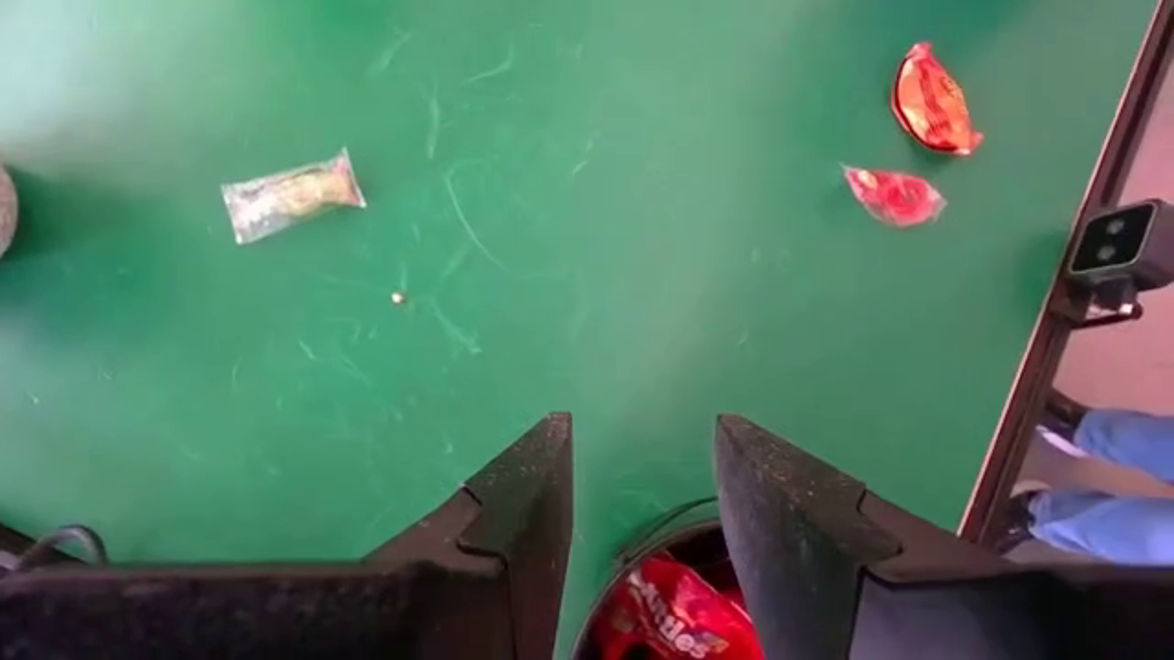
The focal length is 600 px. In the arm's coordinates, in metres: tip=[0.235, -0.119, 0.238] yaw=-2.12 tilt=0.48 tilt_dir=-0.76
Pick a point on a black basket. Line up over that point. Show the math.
Black basket: pixel (670, 615)
Going straight down, the gripper lands at: (567, 419)
Error right in the picture ≈ 0.047 m
Error up in the picture ≈ -0.094 m
Picture right, in the arm's axes = (cos(yaw), sin(yaw)) = (cos(-2.12), sin(-2.12)) = (-0.522, -0.853)
Picture up, in the arm's axes = (-sin(yaw), cos(yaw)) = (0.853, -0.522)
Move = error right · picture right + error up · picture up = 0.047 · (-0.522, -0.853) + (-0.094) · (0.853, -0.522) = (-0.105, 0.009) m
Target = tip + move = (0.235, -0.119) + (-0.105, 0.009) = (0.130, -0.110) m
Length of the move = √((-0.105)² + 0.009²) = 0.105 m
Lined up already (within 0.02 m)? 0.105 ≥ 0.02, so no
